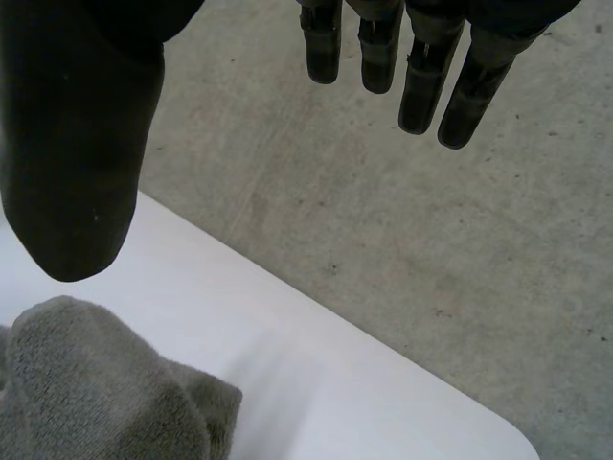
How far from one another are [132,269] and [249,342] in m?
0.201

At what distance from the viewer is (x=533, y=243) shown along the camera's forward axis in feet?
1.986

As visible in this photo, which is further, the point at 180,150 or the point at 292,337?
the point at 180,150

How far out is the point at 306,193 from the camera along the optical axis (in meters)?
0.694

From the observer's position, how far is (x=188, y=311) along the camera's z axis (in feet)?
1.701

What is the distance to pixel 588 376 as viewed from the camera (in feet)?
2.016

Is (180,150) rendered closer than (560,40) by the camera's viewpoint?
No

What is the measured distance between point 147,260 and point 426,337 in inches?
19.49

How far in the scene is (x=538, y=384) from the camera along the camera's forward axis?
638 millimetres

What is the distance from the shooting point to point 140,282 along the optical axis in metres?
0.530

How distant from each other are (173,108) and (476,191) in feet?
1.893

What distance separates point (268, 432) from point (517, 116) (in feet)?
1.867

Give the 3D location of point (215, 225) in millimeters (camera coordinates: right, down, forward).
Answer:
(-176, -2, 754)

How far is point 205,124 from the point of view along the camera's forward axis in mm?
724

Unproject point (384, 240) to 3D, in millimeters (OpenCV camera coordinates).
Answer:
(144, 23, 669)

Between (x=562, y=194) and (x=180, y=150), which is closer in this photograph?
(x=562, y=194)

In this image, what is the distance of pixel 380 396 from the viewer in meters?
0.544

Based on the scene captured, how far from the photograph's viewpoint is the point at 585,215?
58.0 centimetres

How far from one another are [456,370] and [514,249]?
0.238 meters

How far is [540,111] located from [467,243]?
23.1 centimetres

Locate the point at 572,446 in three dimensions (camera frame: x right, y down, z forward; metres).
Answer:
(0.459, 0.374, 0.639)
